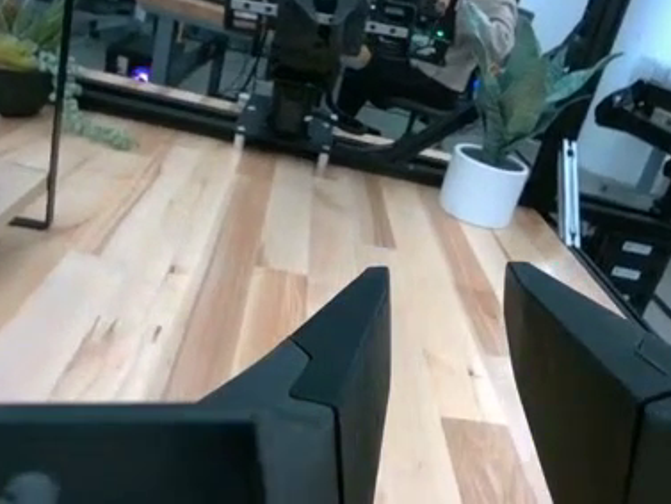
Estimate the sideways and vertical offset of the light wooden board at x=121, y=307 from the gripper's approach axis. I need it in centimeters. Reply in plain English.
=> The in-plane displacement from the gripper axis to the light wooden board at x=121, y=307 amounts to 19.1 centimeters to the left and 14.7 centimeters down.
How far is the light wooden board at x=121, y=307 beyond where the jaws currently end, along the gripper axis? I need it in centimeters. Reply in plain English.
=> To be level with the light wooden board at x=121, y=307, the gripper must still advance 23.4 centimeters.
